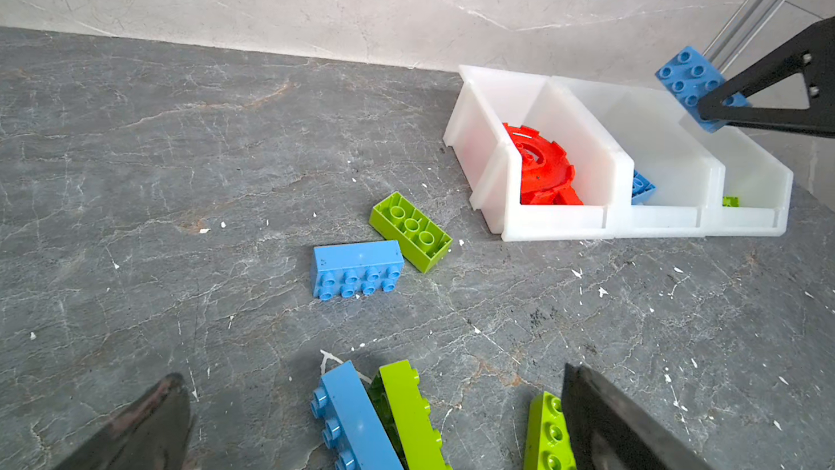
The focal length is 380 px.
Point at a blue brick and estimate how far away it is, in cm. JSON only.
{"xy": [368, 465], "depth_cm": 19.0}
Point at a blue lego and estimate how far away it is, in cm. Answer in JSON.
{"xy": [688, 75], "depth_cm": 32.0}
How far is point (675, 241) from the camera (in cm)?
42.0
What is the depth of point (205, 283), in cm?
26.7
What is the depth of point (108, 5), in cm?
45.0
